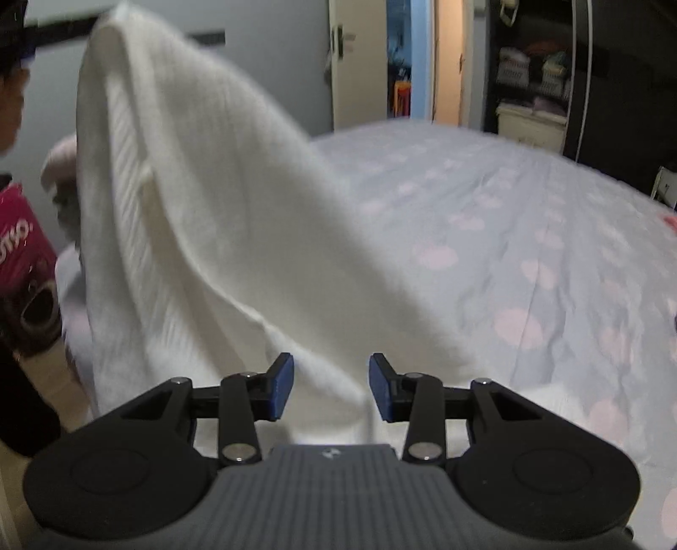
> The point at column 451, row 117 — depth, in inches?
roughly 136.2 inches
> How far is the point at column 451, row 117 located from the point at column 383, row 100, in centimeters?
roughly 160.2 centimeters
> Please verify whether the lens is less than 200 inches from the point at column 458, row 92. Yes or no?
yes
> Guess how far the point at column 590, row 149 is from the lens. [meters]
roughly 1.487 meters
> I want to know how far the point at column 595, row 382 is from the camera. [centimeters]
roughly 28.5 centimeters
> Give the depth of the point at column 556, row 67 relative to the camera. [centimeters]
roughly 145.3 centimeters
